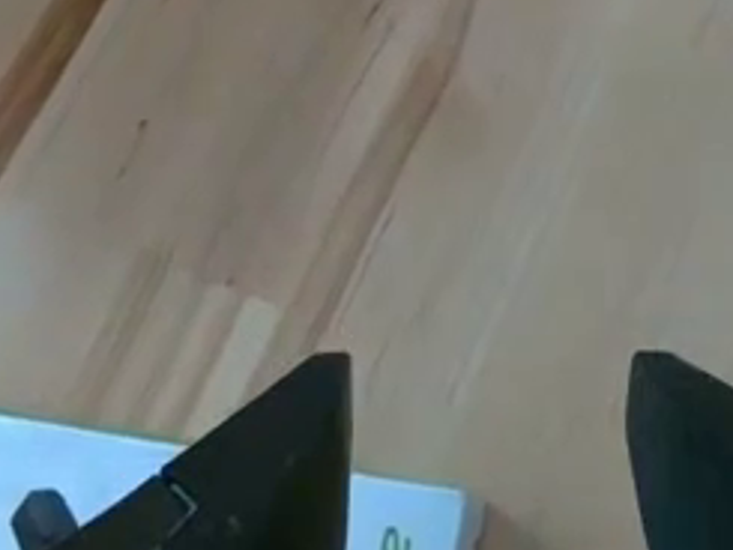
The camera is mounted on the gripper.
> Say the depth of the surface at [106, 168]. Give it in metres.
approx. 0.239 metres
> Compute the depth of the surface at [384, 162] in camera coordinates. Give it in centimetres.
approx. 21.6 centimetres
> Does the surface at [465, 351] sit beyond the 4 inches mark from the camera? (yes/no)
yes
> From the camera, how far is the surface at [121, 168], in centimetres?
approx. 23.7 centimetres
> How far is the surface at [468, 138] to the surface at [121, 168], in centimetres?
approx. 8.6 centimetres
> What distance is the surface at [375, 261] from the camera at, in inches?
approx. 8.2 inches
